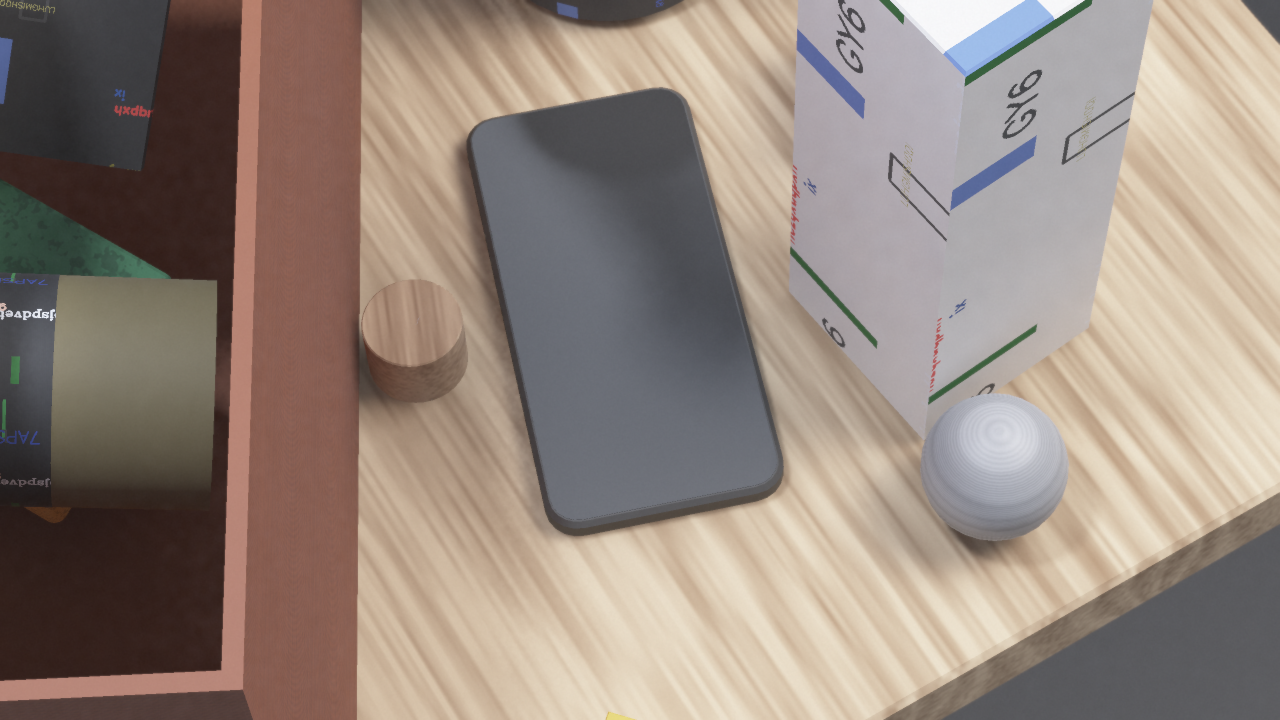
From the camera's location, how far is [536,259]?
0.94 meters

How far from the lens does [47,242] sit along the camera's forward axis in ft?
2.72

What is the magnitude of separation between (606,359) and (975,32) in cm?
20.6

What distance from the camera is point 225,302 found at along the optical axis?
94.3 centimetres

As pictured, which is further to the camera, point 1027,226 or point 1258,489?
point 1258,489

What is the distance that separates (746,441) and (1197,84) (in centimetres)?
19.8

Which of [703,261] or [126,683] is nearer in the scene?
[126,683]

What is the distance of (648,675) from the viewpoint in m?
0.88

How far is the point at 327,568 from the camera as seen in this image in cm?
81.6

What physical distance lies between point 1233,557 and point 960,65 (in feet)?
3.27

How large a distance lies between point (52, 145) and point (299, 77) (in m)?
0.07

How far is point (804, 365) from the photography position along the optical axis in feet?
3.05

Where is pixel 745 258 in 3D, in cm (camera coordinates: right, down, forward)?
(3.3, -3.2, 94.9)

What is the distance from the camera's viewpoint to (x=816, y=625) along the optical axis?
886 mm

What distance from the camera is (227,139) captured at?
0.97m

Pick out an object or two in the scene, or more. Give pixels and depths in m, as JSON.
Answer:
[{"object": "cylinder", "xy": [415, 340], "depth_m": 0.911}, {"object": "ball", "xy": [994, 467], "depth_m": 0.865}]

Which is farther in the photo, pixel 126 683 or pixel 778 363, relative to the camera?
pixel 778 363

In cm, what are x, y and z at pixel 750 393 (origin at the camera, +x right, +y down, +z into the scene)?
(3.3, 1.0, 91.6)
